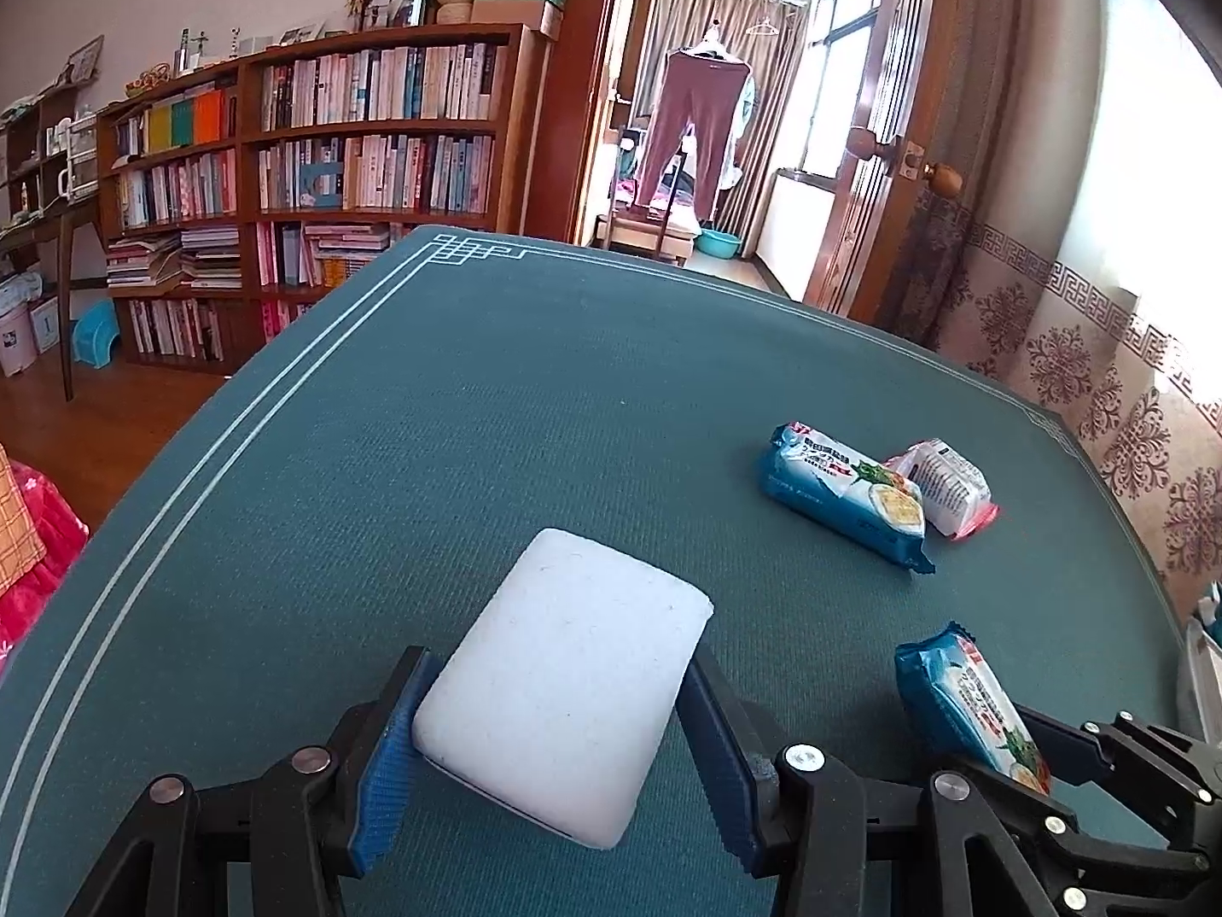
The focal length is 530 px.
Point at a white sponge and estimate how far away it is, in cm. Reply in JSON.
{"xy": [567, 687], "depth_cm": 9.8}
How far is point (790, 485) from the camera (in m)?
0.216
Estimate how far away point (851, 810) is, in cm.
6.2
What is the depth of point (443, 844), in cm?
11.4
